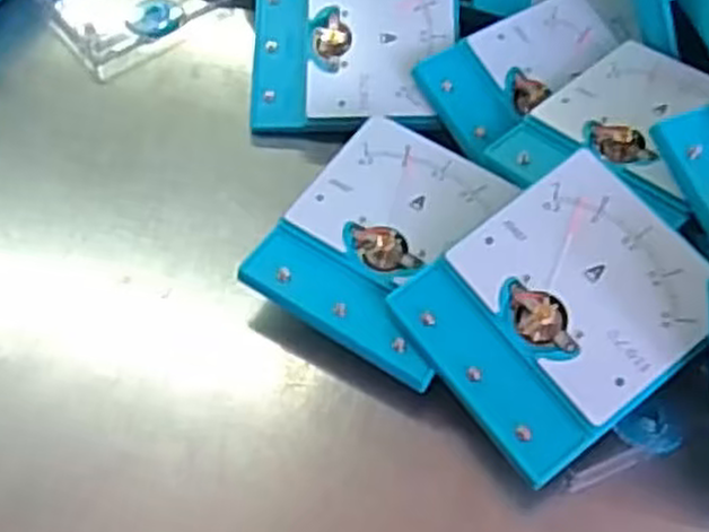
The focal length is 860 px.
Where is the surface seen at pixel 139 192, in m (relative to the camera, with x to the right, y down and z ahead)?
(-0.110, -0.038, 0.440)

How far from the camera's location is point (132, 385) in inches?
14.86

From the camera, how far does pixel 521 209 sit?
1.200 feet

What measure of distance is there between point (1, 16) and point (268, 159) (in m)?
0.208

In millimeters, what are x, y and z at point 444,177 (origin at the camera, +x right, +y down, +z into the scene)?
(43, -42, 407)

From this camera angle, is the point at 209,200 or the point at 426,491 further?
the point at 209,200

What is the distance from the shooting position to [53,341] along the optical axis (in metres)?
0.392

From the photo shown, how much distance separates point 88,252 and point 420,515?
0.200 m

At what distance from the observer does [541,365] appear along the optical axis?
1.124ft

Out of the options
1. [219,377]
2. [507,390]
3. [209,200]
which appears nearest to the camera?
[507,390]

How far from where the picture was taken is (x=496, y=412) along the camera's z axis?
345mm

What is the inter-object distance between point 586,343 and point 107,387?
0.203m

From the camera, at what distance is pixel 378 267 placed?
38.3 centimetres

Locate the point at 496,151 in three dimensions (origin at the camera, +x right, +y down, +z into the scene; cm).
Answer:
(6.9, -5.6, 41.6)

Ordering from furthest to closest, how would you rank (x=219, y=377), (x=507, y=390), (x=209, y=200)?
1. (x=209, y=200)
2. (x=219, y=377)
3. (x=507, y=390)

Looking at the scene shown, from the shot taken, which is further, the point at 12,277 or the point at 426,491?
the point at 12,277

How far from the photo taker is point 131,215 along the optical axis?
1.417 ft

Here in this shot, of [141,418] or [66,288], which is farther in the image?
[66,288]

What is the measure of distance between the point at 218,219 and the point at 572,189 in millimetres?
176

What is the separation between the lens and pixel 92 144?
46.1 cm

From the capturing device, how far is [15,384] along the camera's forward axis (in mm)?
382

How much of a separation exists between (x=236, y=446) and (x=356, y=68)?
0.689ft

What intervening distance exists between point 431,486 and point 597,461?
0.226ft
